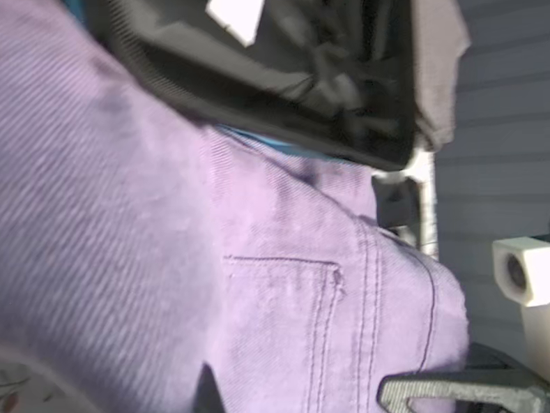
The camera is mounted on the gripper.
(1) How much distance separates the camera from the surface at x=197, y=50, in centimeters? Answer in JSON.
Solution: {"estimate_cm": 32.7}
(2) How much distance separates the camera from the surface at x=463, y=108, in centimeters? Answer in JSON.
Solution: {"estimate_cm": 85.2}
(3) How much distance separates the camera from the surface at x=302, y=331, in centimeters? Answer in JSON.
Solution: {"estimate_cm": 25.8}
(4) How much distance separates the camera from the surface at x=382, y=99, in centimeters? Answer in JSON.
Solution: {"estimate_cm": 46.3}
(5) How much distance separates the camera from the surface at x=403, y=409, in centimeters? Answer in JSON.
Solution: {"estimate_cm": 30.7}
(6) How much distance separates the camera from the surface at x=249, y=37, in centimeters? Answer in JSON.
Solution: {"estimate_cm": 35.2}
